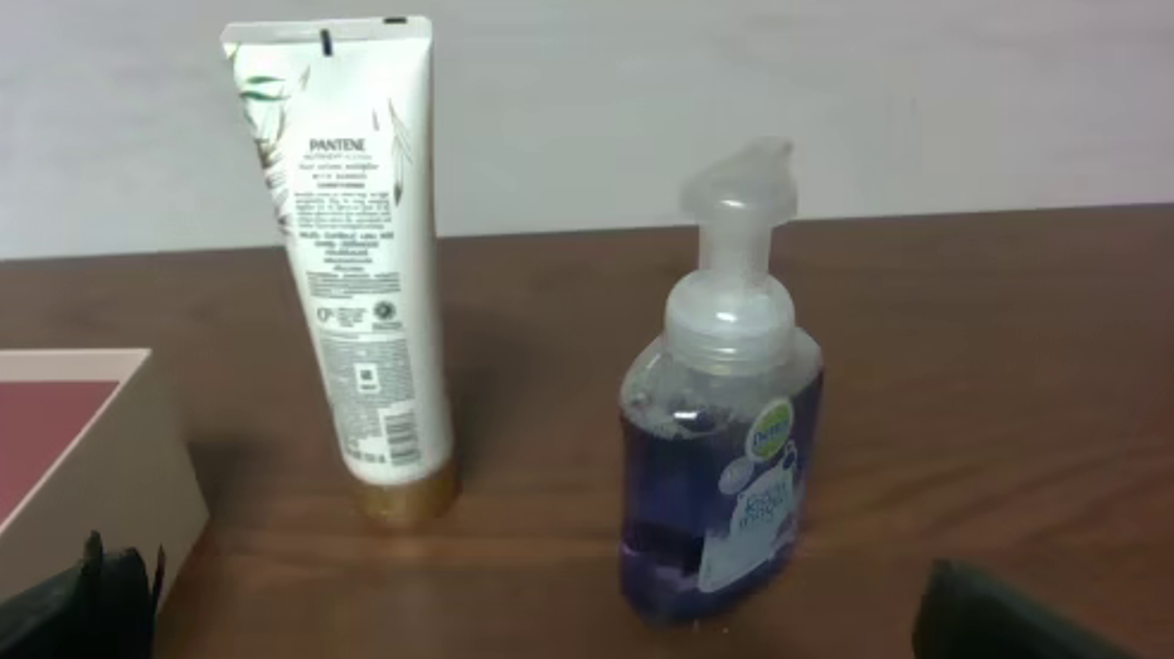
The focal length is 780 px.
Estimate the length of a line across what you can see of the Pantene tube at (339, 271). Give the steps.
Physical size ≈ 18.6 cm
Edges: (326, 20), (351, 476)
Apparent size = √((351 − 326)² + (476 − 20)²) = 457 px
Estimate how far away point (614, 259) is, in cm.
57.4
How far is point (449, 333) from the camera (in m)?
0.494
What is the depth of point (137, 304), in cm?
54.9
